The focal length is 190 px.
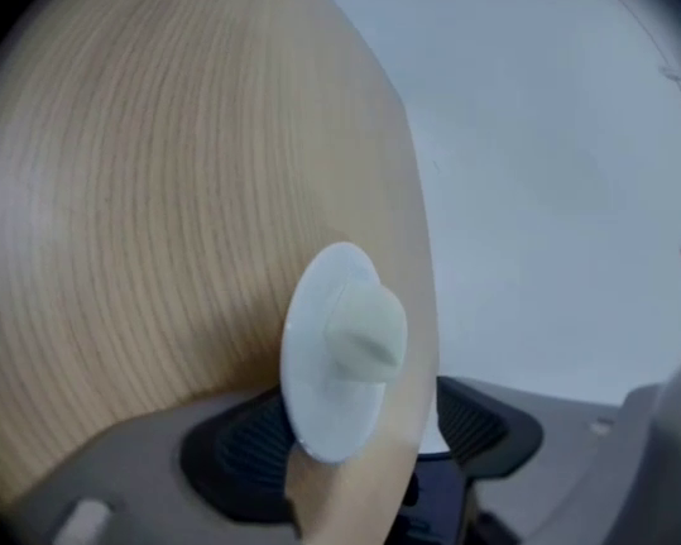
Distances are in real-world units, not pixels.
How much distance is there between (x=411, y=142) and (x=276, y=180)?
589 millimetres

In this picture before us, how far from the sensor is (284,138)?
0.112 meters

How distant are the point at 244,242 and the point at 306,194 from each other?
5.9cm

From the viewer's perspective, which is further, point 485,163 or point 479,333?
point 479,333

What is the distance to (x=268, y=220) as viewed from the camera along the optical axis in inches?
3.94

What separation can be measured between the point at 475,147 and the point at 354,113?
492 mm

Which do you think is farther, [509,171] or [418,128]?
[418,128]

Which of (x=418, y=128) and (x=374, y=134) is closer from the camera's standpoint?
(x=374, y=134)

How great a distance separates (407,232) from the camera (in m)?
0.345

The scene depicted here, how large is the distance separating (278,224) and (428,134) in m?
0.658

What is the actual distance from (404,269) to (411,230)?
0.112 m

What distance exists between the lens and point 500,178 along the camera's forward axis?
1.401ft

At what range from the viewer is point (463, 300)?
54.4 cm

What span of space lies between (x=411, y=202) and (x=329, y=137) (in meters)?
0.301

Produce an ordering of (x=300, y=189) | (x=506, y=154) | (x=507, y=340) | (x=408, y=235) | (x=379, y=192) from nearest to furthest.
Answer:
(x=300, y=189) → (x=379, y=192) → (x=408, y=235) → (x=506, y=154) → (x=507, y=340)

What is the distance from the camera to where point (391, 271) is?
0.823ft

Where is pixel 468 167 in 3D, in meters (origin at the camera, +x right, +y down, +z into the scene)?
(0.376, -0.327, 0.470)

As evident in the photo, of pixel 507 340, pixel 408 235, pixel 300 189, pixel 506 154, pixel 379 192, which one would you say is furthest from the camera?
pixel 507 340

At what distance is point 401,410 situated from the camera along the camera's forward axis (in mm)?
245

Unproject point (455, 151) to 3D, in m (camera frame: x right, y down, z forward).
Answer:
(0.343, -0.383, 0.478)

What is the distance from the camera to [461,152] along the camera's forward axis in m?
0.470

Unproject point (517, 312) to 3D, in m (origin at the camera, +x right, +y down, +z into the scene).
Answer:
(0.566, 0.121, 0.456)

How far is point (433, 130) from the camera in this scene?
497 mm
